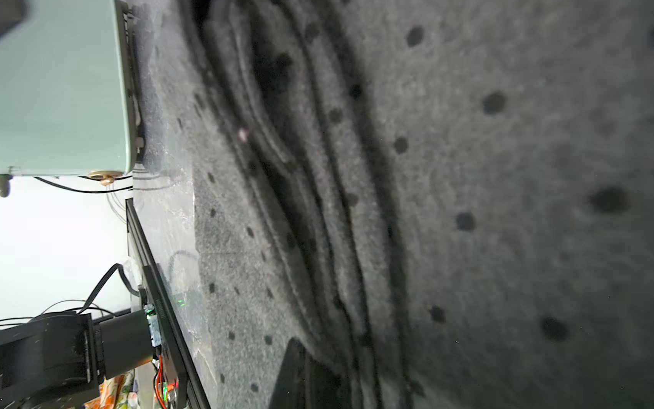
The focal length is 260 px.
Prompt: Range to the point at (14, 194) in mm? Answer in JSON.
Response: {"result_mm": 423}

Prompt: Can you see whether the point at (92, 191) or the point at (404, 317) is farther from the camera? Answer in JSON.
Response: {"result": "point at (92, 191)"}

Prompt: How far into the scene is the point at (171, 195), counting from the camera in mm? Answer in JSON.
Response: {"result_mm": 258}

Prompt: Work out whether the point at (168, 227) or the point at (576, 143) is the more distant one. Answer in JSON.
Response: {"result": "point at (168, 227)"}

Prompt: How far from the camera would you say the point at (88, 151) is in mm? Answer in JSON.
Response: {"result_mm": 306}

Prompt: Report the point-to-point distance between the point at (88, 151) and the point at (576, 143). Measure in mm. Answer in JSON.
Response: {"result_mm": 440}

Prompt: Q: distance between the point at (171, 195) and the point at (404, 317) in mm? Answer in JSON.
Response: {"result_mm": 263}

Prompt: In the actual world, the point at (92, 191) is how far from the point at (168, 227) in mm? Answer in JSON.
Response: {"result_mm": 367}

